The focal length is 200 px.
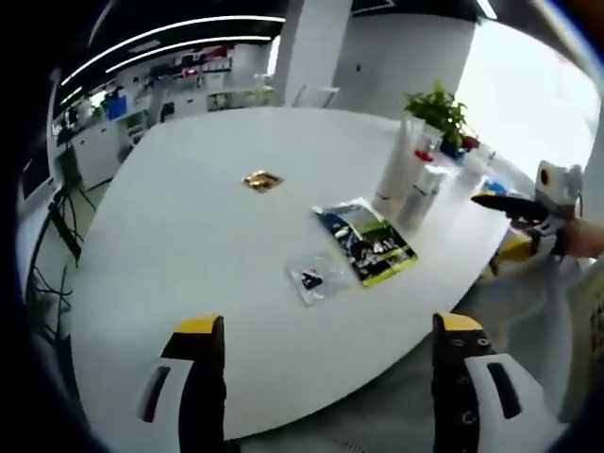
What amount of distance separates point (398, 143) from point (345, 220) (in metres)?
0.154

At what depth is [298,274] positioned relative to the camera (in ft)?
0.811

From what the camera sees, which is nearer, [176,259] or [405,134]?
[176,259]

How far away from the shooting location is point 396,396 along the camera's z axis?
15.0cm

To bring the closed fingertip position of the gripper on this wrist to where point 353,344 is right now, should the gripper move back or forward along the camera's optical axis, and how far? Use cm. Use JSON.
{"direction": "forward", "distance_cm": 6.7}

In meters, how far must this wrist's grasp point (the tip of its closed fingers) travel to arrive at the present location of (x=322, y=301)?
0.106

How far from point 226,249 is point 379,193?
10.78 inches

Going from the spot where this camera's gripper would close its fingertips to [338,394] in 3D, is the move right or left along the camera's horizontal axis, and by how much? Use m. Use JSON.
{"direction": "right", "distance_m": 0.020}

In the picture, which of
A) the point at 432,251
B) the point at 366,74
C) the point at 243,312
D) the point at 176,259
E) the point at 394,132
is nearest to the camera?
the point at 243,312

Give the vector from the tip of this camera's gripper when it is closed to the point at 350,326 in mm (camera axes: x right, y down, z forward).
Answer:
(36, 56, 83)

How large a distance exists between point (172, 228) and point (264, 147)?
348 millimetres

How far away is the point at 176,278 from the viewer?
0.202 metres

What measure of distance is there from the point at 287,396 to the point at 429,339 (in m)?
0.185

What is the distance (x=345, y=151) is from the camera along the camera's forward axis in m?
0.574

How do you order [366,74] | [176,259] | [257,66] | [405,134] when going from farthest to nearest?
[257,66], [366,74], [405,134], [176,259]

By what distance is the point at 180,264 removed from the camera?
21.8 centimetres

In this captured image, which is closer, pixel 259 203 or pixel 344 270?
pixel 344 270

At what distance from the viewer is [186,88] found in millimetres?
2215

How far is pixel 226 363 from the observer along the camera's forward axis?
5.97 inches

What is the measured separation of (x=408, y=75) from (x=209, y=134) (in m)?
2.691

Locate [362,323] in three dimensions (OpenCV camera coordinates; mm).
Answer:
(49, 106, 212)

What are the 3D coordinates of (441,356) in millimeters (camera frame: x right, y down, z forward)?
(54, 56, 65)

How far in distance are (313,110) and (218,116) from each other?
21.09 inches

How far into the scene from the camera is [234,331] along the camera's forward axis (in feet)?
0.586

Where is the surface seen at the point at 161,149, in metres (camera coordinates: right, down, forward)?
(-0.509, -0.265, 0.447)

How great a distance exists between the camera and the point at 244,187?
0.358 m
